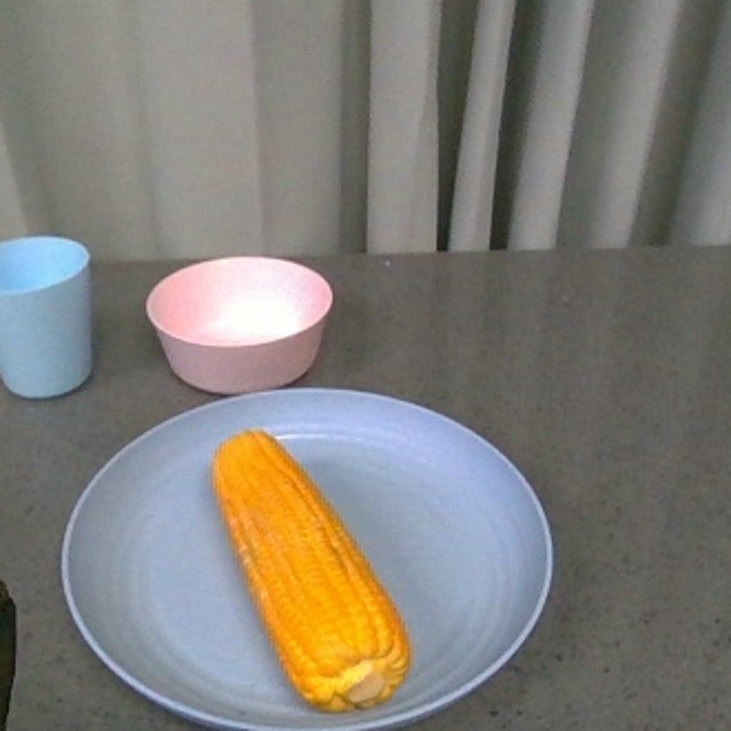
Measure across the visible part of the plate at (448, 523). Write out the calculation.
Physical size ≈ 21.8 cm
Edge pixels: (63, 565), (550, 565)
Size in pixels = 550 - 63 = 487 px
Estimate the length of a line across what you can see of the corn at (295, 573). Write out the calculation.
Physical size ≈ 4.9 cm
Edge pixels: (252, 596), (355, 544)
Size in pixels = √((355 - 252)² + (596 - 544)²) = 115 px
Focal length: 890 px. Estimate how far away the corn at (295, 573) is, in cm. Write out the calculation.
Distance = focal length × physical size / size in pixels = 890 × 4.9 / 115 = 37.9 cm
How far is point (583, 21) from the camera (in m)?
0.622
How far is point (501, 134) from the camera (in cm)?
69.7
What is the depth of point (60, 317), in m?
0.527
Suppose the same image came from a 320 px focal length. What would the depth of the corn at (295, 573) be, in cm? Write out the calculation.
Distance = focal length × physical size / size in pixels = 320 × 4.9 / 115 = 13.6 cm
